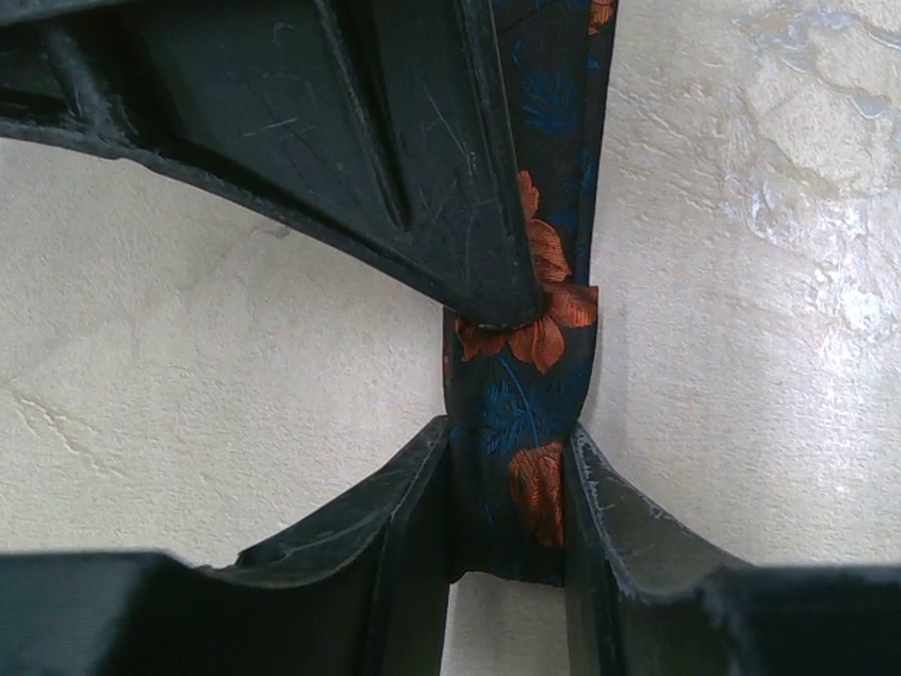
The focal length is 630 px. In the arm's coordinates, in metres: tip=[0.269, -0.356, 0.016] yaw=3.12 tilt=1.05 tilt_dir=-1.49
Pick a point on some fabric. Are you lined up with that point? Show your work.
Fabric: pixel (517, 372)
Where the gripper would land if it went straight down: (509, 433)
Offset right in the picture ≈ 0.004 m
Offset up in the picture ≈ 0.013 m
Picture right, in the arm's axes = (cos(yaw), sin(yaw)) = (cos(3.12), sin(3.12)) = (-1.000, 0.022)
Picture up, in the arm's axes = (-sin(yaw), cos(yaw)) = (-0.022, -1.000)
Move = offset right · picture right + offset up · picture up = 0.004 · (-1.000, 0.022) + 0.013 · (-0.022, -1.000) = (-0.004, -0.013) m
Goal = tip + move = (0.269, -0.356) + (-0.004, -0.013) = (0.265, -0.369) m
Distance to move = √((-0.004)² + (-0.013)²) = 0.014 m
Lined up (within 0.02 m)? 0.014 < 0.02, so yes
